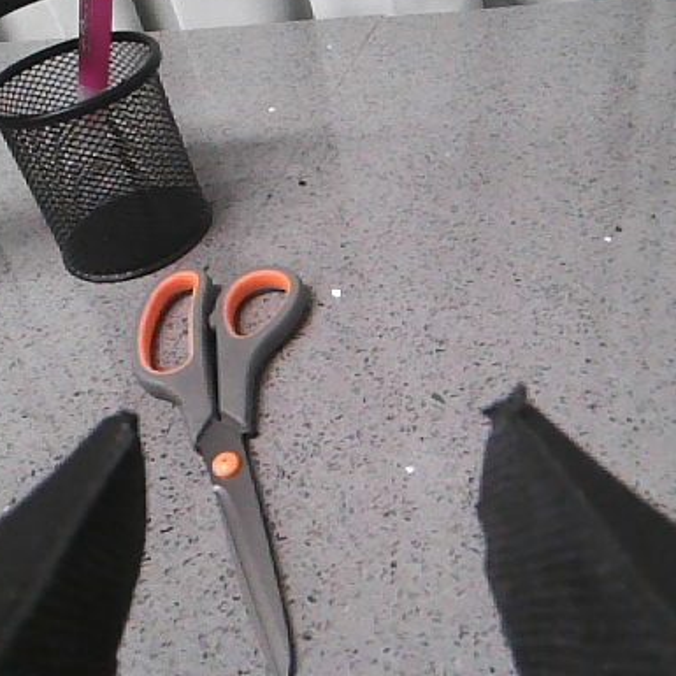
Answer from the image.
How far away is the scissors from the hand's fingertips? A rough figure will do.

Around 23 cm.

